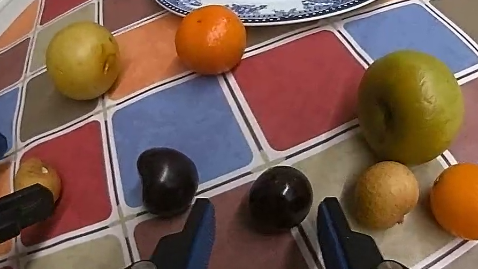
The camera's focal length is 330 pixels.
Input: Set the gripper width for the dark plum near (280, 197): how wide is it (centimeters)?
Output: I'd put it at 2.7 cm.
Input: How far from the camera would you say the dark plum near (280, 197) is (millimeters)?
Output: That's 122 mm.
